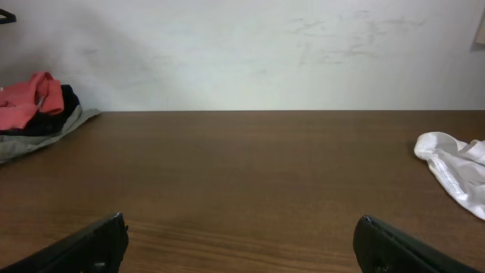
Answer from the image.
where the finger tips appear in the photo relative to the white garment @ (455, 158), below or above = below
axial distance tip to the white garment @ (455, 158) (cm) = 24.7
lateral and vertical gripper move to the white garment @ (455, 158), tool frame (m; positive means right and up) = [0.320, -0.110]
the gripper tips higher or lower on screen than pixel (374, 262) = higher
